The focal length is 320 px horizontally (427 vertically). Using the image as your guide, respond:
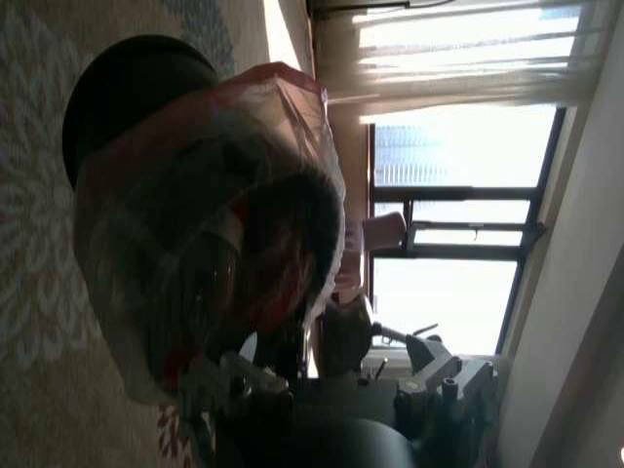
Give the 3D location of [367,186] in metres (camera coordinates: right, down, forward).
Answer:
(0.555, -0.419, 3.459)

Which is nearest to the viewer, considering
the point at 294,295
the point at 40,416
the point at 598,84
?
the point at 294,295

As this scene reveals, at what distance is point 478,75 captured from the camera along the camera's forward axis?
2.774 meters

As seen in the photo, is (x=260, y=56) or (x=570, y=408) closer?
(x=260, y=56)

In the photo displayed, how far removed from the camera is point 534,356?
3452mm

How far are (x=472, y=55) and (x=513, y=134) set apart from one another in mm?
877

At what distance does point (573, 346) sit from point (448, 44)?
2215 millimetres

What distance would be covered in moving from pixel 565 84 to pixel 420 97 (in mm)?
1208

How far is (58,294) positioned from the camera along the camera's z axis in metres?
0.579

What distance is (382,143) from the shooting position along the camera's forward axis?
341.7 cm

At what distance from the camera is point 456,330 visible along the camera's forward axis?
4.370 meters

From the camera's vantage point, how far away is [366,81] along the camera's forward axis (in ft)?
9.546

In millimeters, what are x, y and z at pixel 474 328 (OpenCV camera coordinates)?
(2152, 917, 4304)

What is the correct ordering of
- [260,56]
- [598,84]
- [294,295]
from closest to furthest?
1. [294,295]
2. [260,56]
3. [598,84]

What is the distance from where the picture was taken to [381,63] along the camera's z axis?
2.847 m

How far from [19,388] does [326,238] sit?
1.777 ft

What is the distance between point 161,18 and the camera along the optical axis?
0.843 m

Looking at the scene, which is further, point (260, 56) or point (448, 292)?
point (448, 292)

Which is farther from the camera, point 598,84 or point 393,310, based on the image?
point 393,310

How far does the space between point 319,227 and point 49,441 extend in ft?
1.905

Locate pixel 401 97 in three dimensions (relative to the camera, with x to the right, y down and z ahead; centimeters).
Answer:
(78.7, -97.8, 293.2)

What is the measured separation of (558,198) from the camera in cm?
313.7

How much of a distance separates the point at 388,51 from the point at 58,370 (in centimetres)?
285.7
